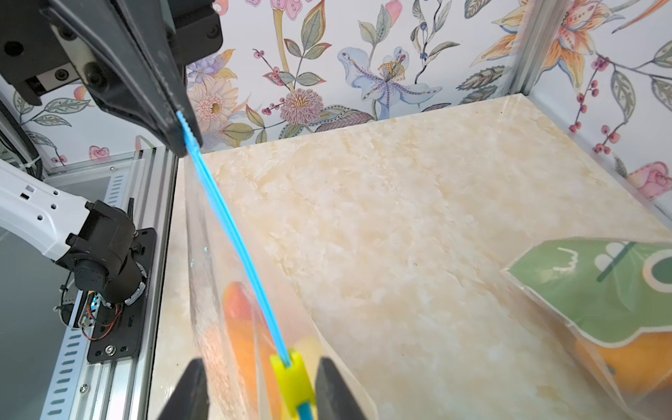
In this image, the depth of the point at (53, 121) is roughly 0.569 metres.
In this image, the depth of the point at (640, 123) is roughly 0.588 metres.
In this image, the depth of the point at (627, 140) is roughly 0.614 metres.
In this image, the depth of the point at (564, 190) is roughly 0.592 metres.
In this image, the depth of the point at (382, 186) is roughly 0.600 metres.
